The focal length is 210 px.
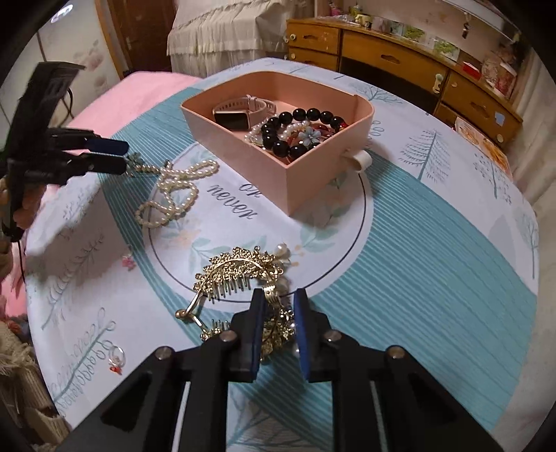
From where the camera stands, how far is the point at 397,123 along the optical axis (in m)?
0.219

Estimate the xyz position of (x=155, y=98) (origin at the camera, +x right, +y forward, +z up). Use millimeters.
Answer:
(-491, 601, 564)

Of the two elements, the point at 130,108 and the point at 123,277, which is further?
the point at 130,108

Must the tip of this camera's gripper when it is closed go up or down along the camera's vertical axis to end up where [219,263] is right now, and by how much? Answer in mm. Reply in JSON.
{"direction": "up", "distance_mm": 21}

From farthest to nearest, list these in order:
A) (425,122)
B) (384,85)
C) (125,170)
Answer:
1. (384,85)
2. (425,122)
3. (125,170)

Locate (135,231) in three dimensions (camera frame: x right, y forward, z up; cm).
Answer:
(-13.1, 16.2, 0.8)

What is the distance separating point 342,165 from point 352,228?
0.184ft

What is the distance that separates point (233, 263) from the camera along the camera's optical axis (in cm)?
13.7

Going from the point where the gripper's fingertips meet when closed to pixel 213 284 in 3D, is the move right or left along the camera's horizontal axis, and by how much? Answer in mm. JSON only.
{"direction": "left", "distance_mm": 44}

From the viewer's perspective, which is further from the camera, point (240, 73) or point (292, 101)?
point (240, 73)

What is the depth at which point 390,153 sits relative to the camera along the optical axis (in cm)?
18.9

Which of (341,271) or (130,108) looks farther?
(130,108)

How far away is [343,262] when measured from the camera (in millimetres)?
139

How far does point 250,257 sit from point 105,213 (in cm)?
18.3

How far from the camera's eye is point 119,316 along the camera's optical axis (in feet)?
0.413

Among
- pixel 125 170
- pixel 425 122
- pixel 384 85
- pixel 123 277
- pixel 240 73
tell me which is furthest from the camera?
pixel 384 85

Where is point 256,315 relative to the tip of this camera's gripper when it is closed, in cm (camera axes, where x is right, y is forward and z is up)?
(-1.1, -3.6, 0.1)

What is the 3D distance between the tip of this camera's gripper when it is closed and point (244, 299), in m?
0.024

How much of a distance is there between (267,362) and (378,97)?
37.1cm

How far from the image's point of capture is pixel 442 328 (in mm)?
109

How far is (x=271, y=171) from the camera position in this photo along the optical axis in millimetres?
132

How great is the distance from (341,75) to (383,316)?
40.5cm

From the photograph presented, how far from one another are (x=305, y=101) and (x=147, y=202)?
20.7 cm

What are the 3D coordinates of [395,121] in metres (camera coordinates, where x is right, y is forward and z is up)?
(0.157, 0.222, 0.159)

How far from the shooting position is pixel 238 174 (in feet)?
0.597

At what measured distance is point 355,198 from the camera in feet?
0.534

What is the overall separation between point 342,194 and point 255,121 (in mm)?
125
